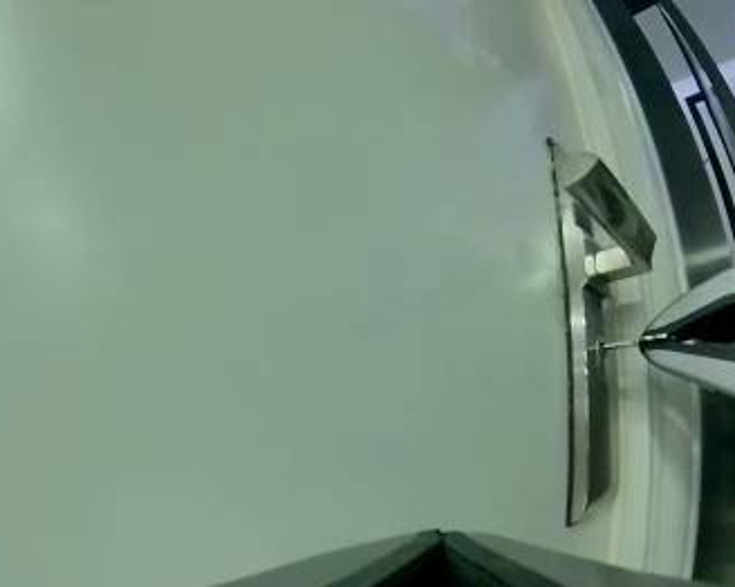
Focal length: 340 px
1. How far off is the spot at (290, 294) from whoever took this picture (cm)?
around 13.5 centimetres
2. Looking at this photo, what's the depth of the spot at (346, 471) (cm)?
around 12.3 centimetres
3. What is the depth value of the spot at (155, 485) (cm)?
around 9.4 centimetres
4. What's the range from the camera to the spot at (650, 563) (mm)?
around 173 millimetres
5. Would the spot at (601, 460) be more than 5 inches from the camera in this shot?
yes
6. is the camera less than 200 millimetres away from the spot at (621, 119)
no
